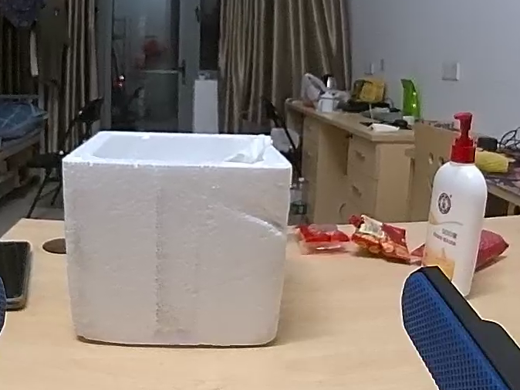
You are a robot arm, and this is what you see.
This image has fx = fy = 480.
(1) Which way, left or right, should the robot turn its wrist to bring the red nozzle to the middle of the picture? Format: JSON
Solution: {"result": "right"}
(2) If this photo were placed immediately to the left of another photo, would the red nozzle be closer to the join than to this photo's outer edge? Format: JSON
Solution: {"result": "yes"}
